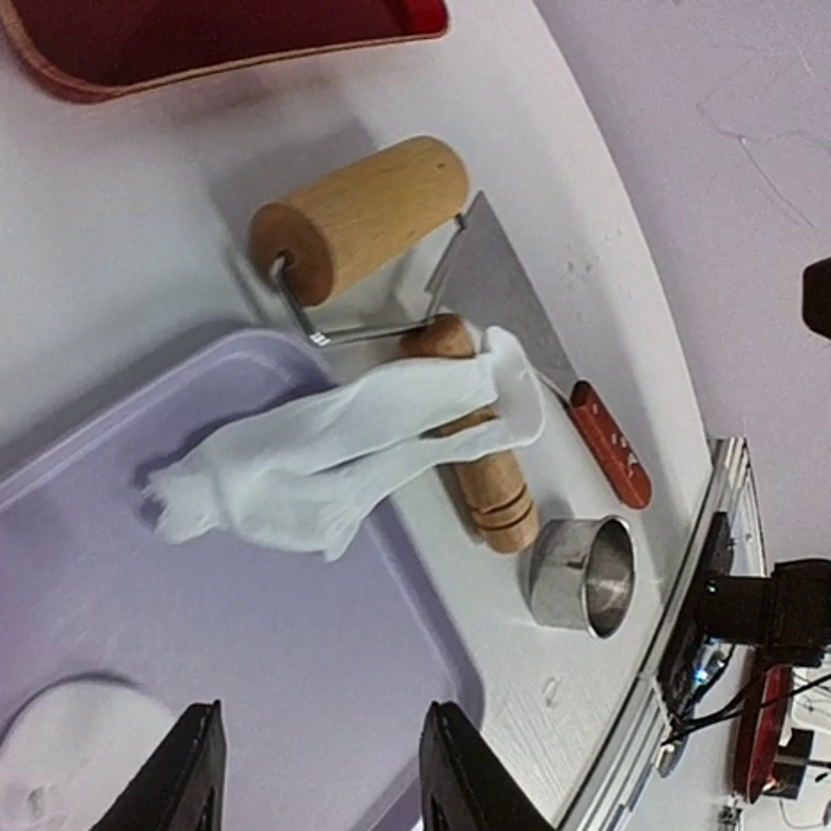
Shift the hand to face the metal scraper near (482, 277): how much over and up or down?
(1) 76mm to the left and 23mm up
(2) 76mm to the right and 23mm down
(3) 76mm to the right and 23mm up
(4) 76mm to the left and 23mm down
(3) 76mm to the right and 23mm up
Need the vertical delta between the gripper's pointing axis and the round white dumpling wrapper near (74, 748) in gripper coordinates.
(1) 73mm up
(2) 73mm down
(2) 73mm down
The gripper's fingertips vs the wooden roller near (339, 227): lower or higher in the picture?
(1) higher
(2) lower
(2) lower
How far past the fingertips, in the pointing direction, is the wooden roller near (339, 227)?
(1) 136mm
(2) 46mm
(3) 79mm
(1) 136mm
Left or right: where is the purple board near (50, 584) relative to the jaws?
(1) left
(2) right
(1) left
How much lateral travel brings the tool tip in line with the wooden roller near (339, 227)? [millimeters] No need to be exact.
2mm to the right
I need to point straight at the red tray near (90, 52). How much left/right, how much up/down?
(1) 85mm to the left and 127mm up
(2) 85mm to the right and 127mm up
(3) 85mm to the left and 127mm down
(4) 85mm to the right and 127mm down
(1) 85mm to the left and 127mm up
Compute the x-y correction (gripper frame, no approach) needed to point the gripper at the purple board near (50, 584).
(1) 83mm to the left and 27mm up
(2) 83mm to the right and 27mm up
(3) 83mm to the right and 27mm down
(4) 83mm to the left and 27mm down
(4) 83mm to the left and 27mm down
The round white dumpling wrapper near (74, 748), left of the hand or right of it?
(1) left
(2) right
(1) left
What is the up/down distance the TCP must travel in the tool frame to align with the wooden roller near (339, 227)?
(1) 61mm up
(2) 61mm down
(1) 61mm up
